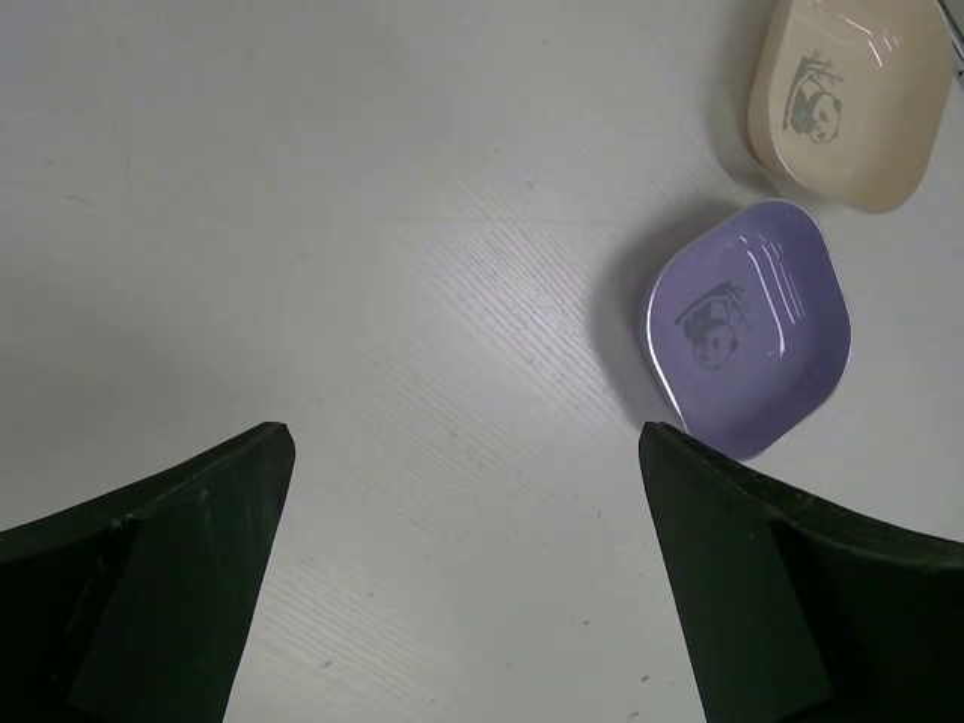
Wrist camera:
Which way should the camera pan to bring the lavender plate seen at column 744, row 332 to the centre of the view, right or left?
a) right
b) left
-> a
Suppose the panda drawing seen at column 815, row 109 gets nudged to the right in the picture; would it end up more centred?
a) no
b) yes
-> a
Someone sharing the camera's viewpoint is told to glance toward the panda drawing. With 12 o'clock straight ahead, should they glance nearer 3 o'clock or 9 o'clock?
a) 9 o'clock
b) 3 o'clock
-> b
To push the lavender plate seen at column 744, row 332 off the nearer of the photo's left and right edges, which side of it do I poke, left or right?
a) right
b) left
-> b
